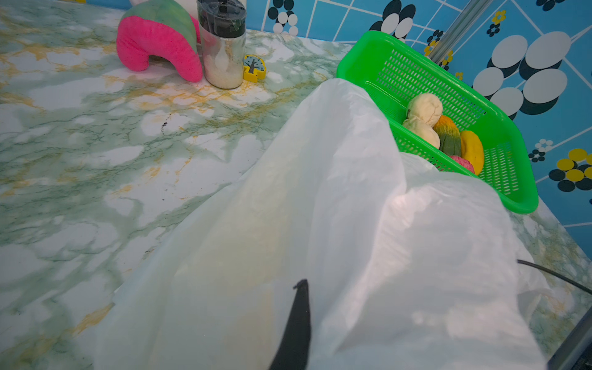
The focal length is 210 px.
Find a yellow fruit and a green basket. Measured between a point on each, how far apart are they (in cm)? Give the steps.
Yellow fruit: at (471, 147), depth: about 42.9 cm
Green basket: at (381, 64), depth: about 48.1 cm
Offset in the image plane: about 25.1 cm
Depth offset = 48.1 - 42.9 = 5.2 cm
Total distance = sqrt(offset in the image plane^2 + depth offset^2) = sqrt(25.1^2 + 5.2^2) = 25.6 cm
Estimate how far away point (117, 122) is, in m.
0.28
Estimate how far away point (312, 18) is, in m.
0.53
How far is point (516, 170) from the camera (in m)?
0.38
